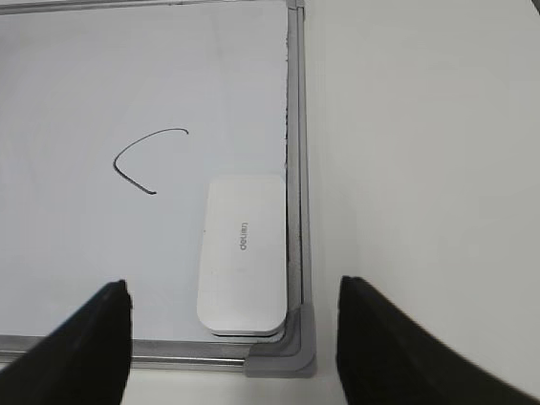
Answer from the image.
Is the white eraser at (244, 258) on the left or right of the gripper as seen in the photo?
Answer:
right
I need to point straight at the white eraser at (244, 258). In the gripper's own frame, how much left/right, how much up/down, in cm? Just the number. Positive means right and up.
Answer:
1.3, -10.7
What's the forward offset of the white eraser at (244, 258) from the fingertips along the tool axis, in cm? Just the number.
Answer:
21.1
